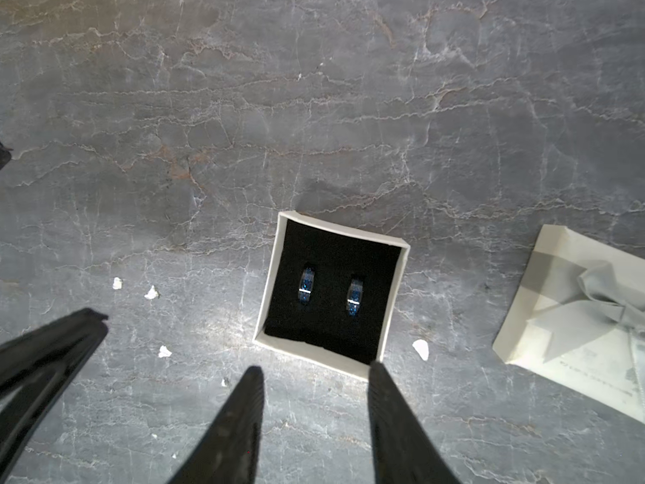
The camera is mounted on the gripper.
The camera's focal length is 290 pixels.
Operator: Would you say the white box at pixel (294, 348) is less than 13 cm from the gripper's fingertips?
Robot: yes
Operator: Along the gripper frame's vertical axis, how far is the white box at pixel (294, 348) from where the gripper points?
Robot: 6.4 cm down
